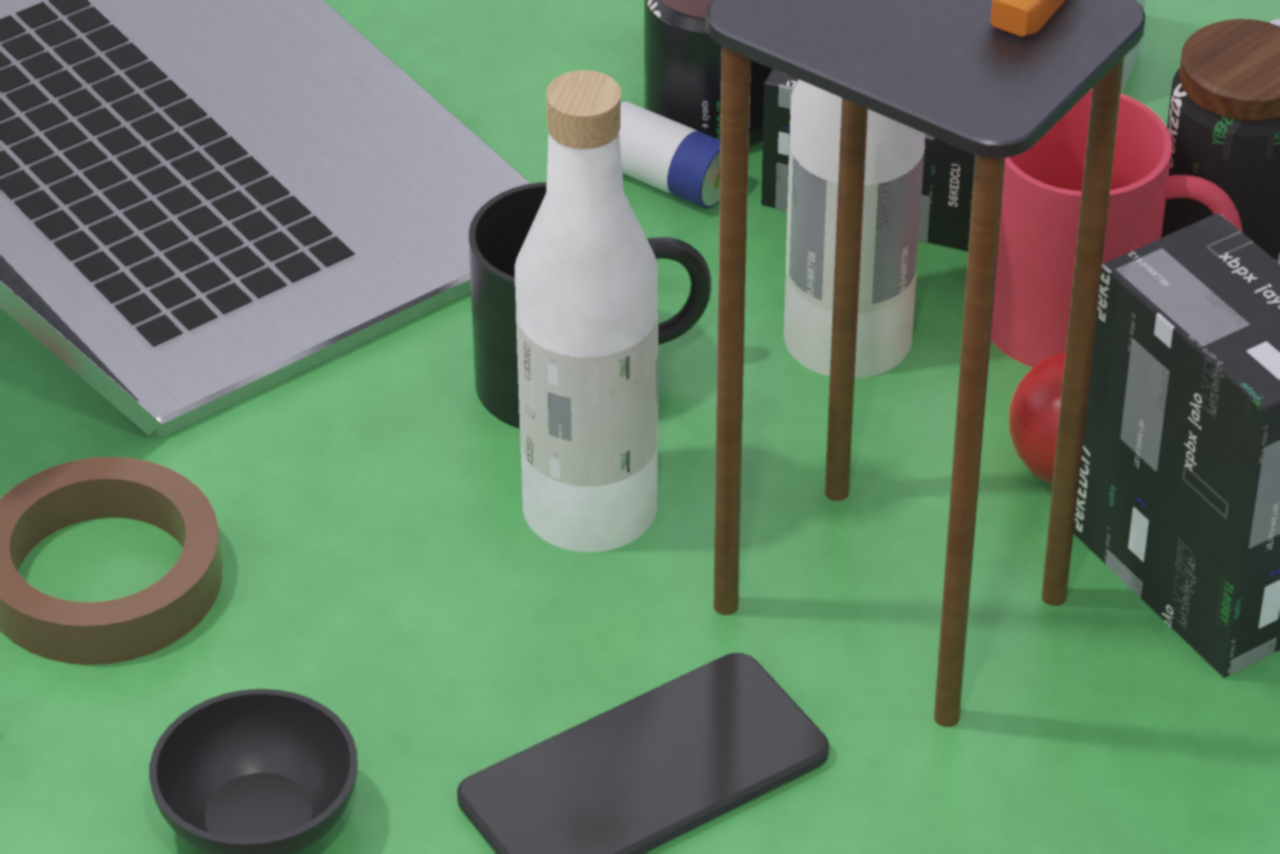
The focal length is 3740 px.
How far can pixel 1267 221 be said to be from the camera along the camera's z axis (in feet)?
5.647

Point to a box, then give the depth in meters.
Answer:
(1189,438), 1.539 meters

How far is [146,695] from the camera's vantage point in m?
1.584

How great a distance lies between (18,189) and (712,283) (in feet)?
1.115

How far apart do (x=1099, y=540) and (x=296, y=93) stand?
0.489 metres

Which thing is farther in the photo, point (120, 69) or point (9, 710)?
point (120, 69)

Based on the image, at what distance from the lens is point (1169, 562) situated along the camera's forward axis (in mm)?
1591

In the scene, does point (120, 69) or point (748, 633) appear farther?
point (120, 69)

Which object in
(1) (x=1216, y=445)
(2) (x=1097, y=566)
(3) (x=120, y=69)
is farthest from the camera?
(3) (x=120, y=69)

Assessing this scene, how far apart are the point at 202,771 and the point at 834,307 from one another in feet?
1.084

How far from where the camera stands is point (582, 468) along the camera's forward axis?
1612mm

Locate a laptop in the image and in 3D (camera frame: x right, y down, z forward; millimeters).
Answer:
(221, 194), at (-202, -112, 1809)

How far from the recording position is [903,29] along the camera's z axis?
140.0 centimetres

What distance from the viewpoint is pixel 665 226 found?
1.810 meters

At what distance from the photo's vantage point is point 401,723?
1572 mm

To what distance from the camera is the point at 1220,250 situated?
1554mm

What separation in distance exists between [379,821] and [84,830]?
12.0 centimetres

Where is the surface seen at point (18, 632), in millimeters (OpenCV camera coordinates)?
(-265, 88, 1598)

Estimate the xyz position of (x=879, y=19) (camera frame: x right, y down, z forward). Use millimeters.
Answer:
(90, -153, 1405)
